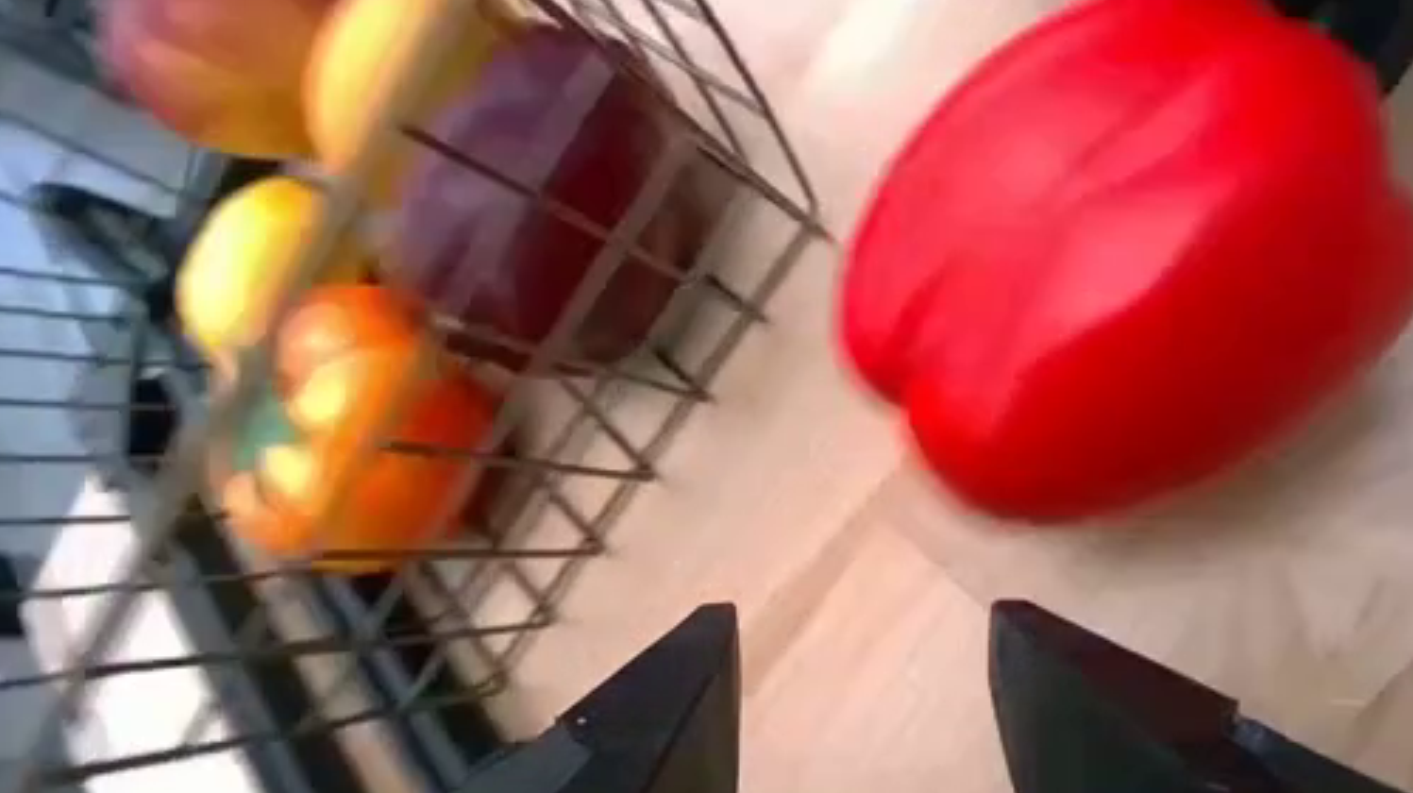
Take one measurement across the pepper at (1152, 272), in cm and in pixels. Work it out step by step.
Physical size ≈ 6.8 cm
Endpoints: (988, 59), (1276, 433)
Size in pixels = sqrt((1276 - 988)^2 + (433 - 59)^2) = 472 px
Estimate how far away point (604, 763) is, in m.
0.067
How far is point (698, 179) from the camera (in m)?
0.252
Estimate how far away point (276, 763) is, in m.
0.282
